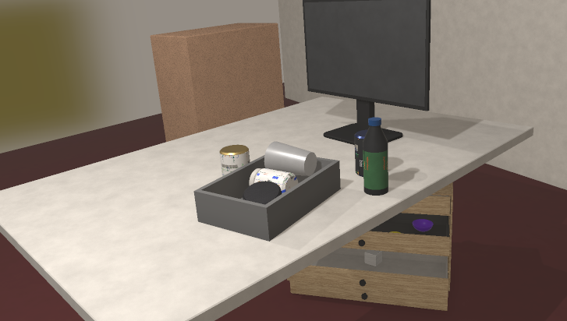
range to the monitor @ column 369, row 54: 1.5 metres
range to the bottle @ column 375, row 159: 1.2 metres
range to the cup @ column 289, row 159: 1.2 metres
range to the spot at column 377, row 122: 1.2 metres
